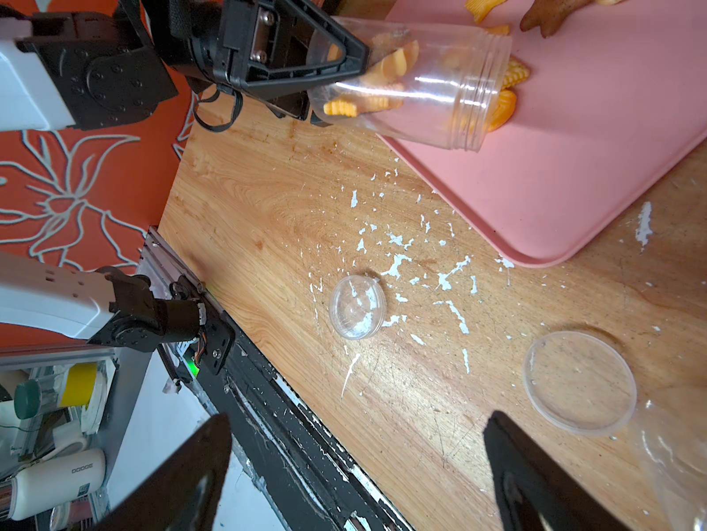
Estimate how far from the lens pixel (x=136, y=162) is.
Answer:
I'd say 62.4 cm.
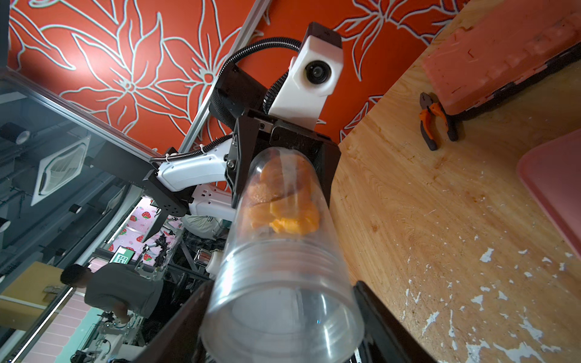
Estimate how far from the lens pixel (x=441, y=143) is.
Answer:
I'd say 39.5 cm.
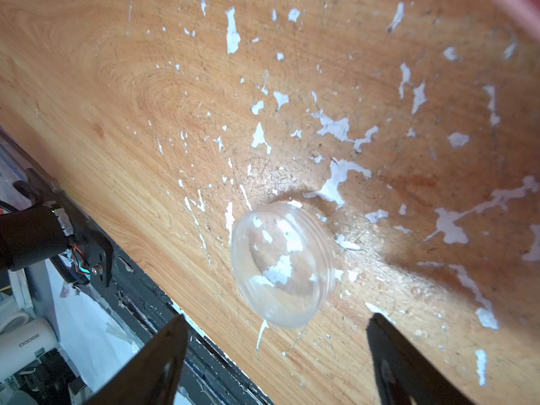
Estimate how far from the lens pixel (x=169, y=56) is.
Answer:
I'd say 15.3 cm.
